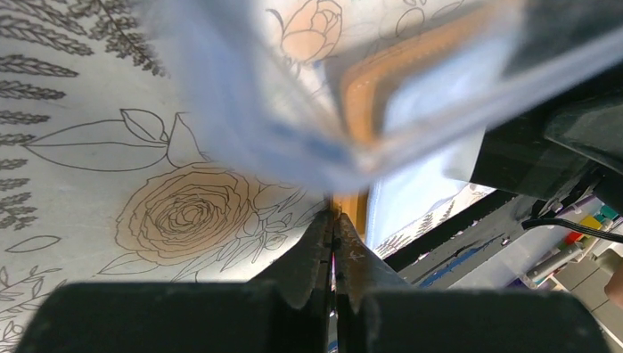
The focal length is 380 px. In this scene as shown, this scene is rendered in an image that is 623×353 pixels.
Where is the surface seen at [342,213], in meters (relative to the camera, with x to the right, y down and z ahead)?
(0.011, 0.013, 0.138)

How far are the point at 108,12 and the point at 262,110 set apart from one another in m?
0.040

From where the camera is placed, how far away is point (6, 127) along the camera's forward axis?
0.070m

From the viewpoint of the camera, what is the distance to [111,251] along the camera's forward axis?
0.104 meters

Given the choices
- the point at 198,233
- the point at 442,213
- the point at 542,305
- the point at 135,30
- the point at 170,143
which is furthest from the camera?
the point at 442,213

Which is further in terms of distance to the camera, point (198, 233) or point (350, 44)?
point (198, 233)

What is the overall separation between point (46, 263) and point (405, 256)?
19.7cm

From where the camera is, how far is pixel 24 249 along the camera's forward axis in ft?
0.293

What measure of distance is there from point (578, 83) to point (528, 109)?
19 millimetres

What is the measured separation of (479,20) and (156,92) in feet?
0.312

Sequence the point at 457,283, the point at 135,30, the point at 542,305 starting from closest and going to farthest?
1. the point at 542,305
2. the point at 135,30
3. the point at 457,283

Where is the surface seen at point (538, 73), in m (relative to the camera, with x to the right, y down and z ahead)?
(0.088, -0.040, 0.141)

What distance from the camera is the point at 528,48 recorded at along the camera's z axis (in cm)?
13.8

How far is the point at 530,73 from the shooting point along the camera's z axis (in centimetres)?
14.3

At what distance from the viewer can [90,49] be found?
6.8cm

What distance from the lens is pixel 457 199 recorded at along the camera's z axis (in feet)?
0.709

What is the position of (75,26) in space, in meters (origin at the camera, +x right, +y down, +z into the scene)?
(-0.038, -0.024, 0.064)

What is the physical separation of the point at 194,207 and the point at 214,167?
0.047ft

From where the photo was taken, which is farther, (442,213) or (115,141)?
(442,213)

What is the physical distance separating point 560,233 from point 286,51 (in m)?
0.641

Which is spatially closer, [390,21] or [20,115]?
[20,115]

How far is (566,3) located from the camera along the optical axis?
0.427 ft

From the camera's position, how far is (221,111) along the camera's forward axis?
91 millimetres
